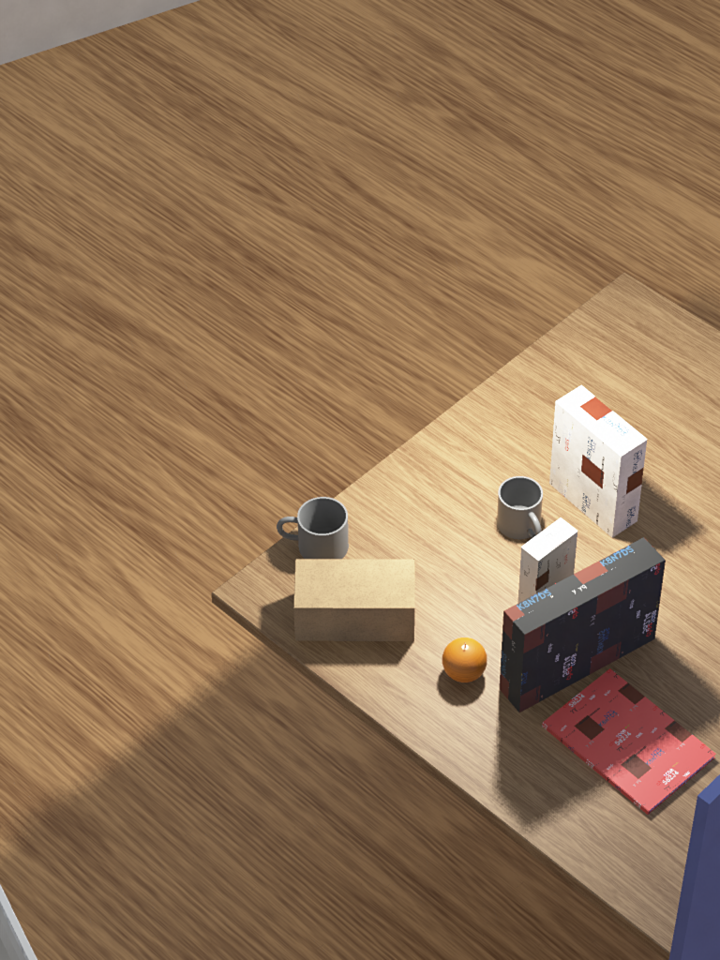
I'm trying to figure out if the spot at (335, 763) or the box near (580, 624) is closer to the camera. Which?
box near (580, 624)
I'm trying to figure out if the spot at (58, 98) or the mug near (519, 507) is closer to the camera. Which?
mug near (519, 507)
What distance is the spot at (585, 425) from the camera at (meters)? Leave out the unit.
3.87
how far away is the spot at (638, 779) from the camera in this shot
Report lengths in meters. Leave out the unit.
3.65
